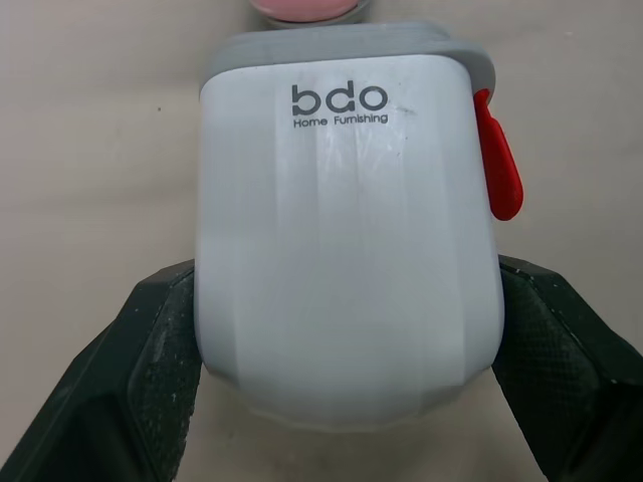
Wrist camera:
Check whether the distance from the camera to point (x=481, y=199) is below 17 centimeters. Yes.
For this image, determine the depth of point (x=372, y=311). Tell me briefly. Roughly 7 centimeters.
Tell me the distance from the viewpoint to point (x=285, y=275). Tell me briefly. Maybe 7 centimeters.
What's the range from the camera to point (x=319, y=341)? Tell me briefly. 7 centimeters, roughly.
Report the point-to-point distance between point (x=285, y=275) and point (x=441, y=219). Tell me briefly. Roughly 3 centimeters in a straight line.
Please tell me the depth of point (x=334, y=379) as seen from the camera. Tell me briefly. Approximately 7 centimeters.
